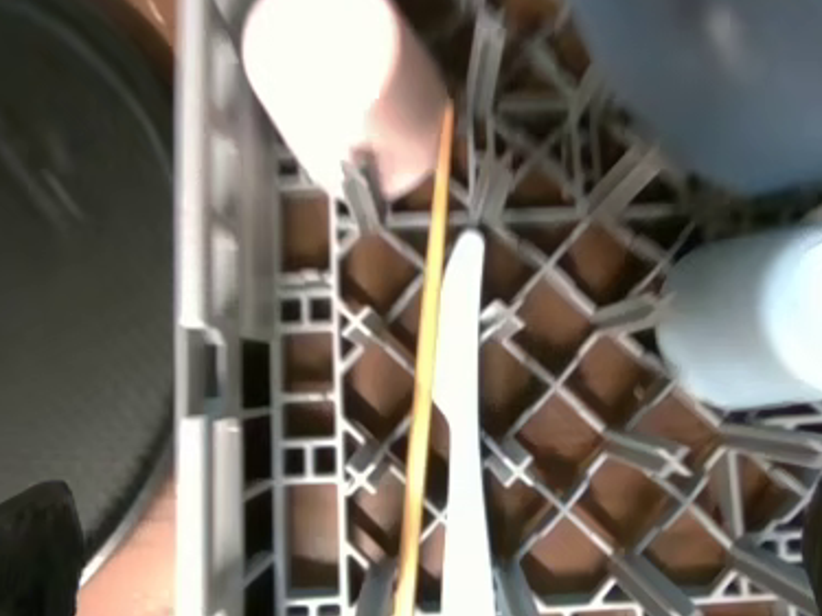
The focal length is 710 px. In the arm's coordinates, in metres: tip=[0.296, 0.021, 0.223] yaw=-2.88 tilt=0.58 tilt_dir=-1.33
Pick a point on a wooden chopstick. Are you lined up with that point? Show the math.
Wooden chopstick: at (417, 450)
Spot straight below the gripper: (435, 435)
Gap right in the image ≈ -0.007 m
Gap up in the image ≈ -0.003 m
Image right, in the arm's axes = (cos(yaw), sin(yaw)) = (cos(-2.88), sin(-2.88)) = (-0.966, -0.259)
Image up, in the arm's axes = (-sin(yaw), cos(yaw)) = (0.259, -0.966)
Move = gap right * image right + gap up * image up = -0.007 * (-0.966, -0.259) + (-0.003) * (0.259, -0.966) = (0.006, 0.005) m
Target = tip + move = (0.296, 0.021) + (0.006, 0.005) = (0.302, 0.026) m
Distance to move = sqrt(0.006^2 + 0.005^2) = 0.008 m
Lined up (within 0.02 m)? 0.008 < 0.02, so yes
